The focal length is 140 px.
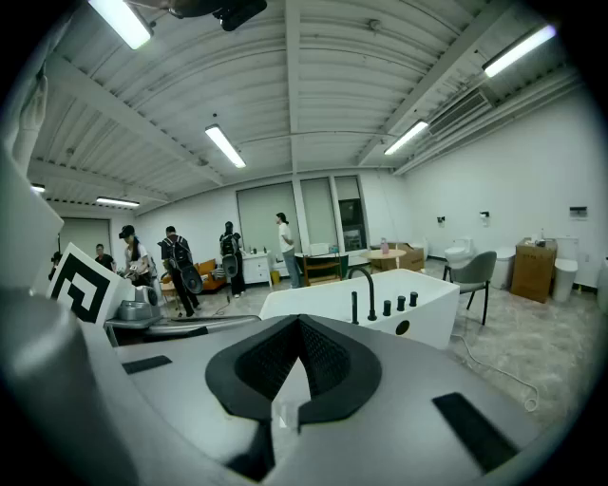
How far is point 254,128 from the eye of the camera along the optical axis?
5.839 ft

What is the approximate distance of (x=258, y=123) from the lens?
1.701 m

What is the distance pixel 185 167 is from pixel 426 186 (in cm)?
541.8

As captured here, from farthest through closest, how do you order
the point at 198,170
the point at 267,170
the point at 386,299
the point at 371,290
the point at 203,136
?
the point at 267,170 → the point at 198,170 → the point at 203,136 → the point at 386,299 → the point at 371,290

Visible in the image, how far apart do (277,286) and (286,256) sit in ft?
2.719

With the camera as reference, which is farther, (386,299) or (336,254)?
(336,254)

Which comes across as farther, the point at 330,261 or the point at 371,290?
the point at 330,261

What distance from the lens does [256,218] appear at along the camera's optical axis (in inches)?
138.10

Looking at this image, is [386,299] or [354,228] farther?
[354,228]

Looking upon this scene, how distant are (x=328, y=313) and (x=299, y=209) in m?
2.680

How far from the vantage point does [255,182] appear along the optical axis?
3409 millimetres

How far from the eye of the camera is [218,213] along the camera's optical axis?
11.157ft

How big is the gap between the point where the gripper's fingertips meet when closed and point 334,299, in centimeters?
131.7

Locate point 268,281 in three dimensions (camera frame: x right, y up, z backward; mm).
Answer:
(-745, -813, -3083)

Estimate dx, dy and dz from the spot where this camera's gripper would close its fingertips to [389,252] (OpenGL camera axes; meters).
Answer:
(1.109, -0.040, -1.543)

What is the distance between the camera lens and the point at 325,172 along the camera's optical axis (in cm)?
346.1

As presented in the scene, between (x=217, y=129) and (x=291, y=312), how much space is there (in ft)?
7.158

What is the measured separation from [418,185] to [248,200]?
14.497 ft

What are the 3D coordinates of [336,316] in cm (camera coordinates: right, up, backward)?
(33.0, -68.9, -127.7)

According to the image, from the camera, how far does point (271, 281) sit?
319.8 centimetres

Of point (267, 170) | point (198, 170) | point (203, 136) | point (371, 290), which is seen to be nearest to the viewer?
point (371, 290)

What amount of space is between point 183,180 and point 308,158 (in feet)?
9.934

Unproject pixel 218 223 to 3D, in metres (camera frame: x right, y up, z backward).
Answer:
(-2.177, 0.547, -3.410)

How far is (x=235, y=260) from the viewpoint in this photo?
8.249 ft

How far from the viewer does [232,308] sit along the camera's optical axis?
7.062 ft

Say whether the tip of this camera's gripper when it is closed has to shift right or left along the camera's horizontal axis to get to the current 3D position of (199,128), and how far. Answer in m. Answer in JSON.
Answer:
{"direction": "left", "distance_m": 1.427}

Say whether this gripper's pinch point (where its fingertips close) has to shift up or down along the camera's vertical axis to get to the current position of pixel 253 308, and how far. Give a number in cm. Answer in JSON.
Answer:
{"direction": "down", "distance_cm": 97.6}
